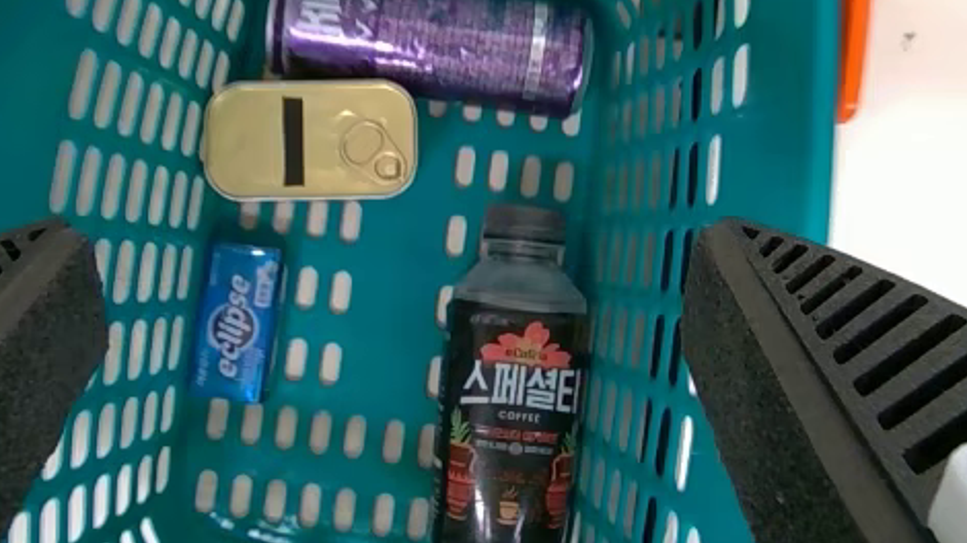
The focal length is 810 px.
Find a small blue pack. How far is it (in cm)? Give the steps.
Pixel: (237, 311)
Edges: (226, 397), (248, 244)
Size in pixels = √((248 − 226)² + (397 − 244)²) = 155 px
True size ≈ 7.5 cm
Distance = focal length × true size ÷ size in pixels = 810 × 7.5 ÷ 155 = 39.2 cm
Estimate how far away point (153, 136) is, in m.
0.344
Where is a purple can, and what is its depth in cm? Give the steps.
Pixel: (453, 44)
Edges: (267, 16), (585, 64)
Size in pixels = √((585 − 267)² + (64 − 16)²) = 322 px
True size ≈ 15.1 cm
Distance = focal length × true size ÷ size in pixels = 810 × 15.1 ÷ 322 = 38.0 cm
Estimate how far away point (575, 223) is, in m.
0.429
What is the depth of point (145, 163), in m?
0.340
